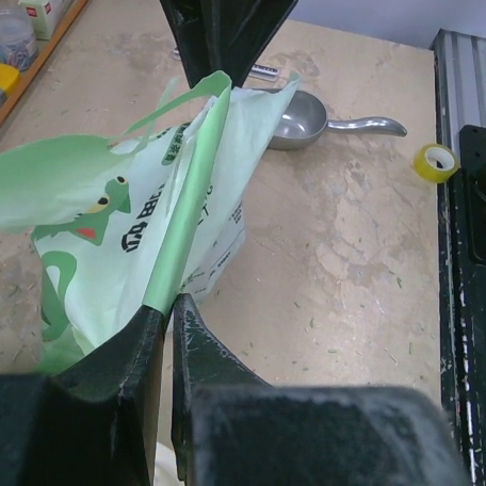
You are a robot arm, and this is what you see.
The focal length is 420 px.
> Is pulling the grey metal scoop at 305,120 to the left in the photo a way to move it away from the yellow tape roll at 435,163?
yes
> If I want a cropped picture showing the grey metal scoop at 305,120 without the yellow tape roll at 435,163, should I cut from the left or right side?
right
